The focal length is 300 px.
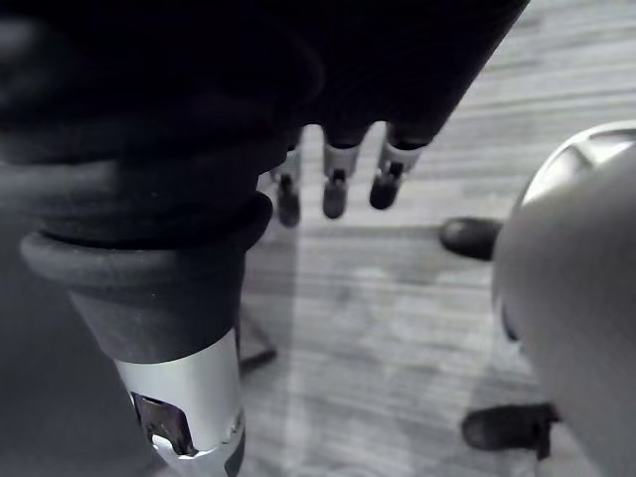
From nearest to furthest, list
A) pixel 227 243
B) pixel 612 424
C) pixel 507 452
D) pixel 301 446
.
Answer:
pixel 227 243, pixel 612 424, pixel 507 452, pixel 301 446

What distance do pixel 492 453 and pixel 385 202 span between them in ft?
1.87

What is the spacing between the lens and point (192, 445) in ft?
0.31

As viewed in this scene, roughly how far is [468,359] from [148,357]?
59.0 cm

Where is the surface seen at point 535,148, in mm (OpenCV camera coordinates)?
(393, -178, 526)

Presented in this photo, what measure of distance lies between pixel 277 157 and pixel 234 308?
46 mm

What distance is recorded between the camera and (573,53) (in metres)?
0.52

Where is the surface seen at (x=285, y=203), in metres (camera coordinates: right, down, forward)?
(-0.013, -0.025, 0.157)

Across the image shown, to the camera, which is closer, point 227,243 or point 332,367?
point 227,243

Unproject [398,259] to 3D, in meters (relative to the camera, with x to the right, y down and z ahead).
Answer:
(0.174, 0.019, 0.590)

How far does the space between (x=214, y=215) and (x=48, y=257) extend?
0.03 meters

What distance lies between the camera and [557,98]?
521 millimetres

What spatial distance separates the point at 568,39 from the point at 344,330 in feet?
2.20

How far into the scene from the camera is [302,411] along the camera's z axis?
63.9cm

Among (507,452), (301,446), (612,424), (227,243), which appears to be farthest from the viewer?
(301,446)

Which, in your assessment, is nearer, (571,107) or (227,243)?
(227,243)

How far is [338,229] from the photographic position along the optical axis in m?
0.64

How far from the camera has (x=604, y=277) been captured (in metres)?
0.14

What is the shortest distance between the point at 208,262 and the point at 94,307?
0.03 metres

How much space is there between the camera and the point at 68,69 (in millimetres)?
35

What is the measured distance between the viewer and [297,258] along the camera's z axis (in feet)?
2.18

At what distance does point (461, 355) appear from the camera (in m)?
0.54

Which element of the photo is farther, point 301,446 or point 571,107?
point 301,446
